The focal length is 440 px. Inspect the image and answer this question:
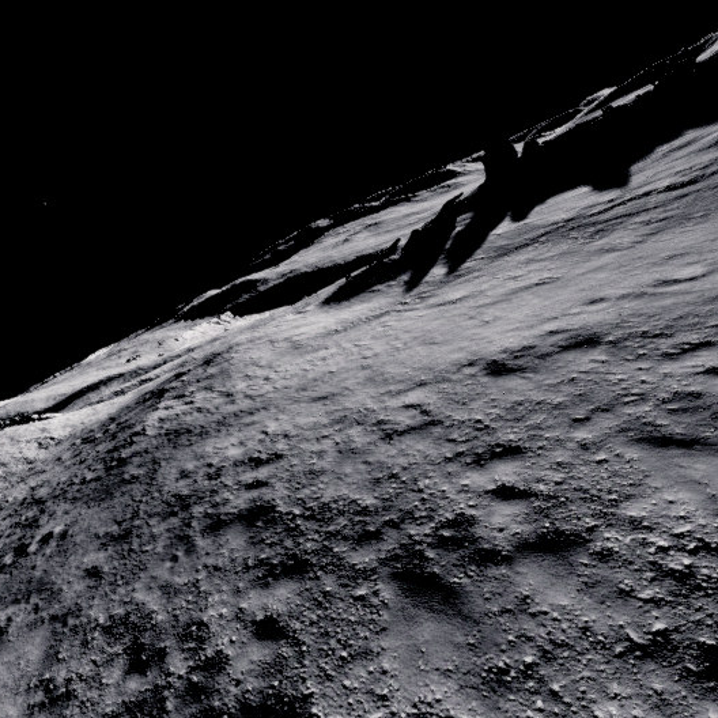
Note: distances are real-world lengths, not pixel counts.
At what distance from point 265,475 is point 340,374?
17.4 ft

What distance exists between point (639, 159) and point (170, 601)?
33.6 meters

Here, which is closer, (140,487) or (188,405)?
(140,487)

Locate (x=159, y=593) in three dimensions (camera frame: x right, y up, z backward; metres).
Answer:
(-3.73, -4.40, -7.83)

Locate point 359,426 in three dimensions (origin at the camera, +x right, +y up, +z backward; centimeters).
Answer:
(0, -169, -1067)

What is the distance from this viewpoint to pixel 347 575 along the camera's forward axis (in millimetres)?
6445

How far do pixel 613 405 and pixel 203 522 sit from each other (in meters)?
8.53

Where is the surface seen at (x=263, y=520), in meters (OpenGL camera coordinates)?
(-1.94, -3.27, -8.58)

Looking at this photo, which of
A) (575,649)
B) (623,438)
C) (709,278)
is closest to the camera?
(575,649)

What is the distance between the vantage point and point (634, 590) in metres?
4.69

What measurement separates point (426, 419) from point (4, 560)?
1304cm

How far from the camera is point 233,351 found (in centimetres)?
2466

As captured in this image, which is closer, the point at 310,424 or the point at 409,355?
the point at 310,424

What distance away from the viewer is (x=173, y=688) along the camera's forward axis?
19.2 feet

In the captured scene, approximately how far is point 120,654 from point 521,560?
658cm

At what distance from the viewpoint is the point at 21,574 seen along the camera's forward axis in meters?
11.0

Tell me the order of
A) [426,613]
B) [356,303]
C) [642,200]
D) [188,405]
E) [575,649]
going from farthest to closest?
[356,303]
[642,200]
[188,405]
[426,613]
[575,649]

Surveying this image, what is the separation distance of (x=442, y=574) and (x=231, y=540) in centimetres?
453

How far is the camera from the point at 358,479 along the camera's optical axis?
28.2 feet

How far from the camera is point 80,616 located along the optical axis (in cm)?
816

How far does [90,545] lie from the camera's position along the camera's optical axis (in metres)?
10.6

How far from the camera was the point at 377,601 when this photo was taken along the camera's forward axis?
5.83 meters
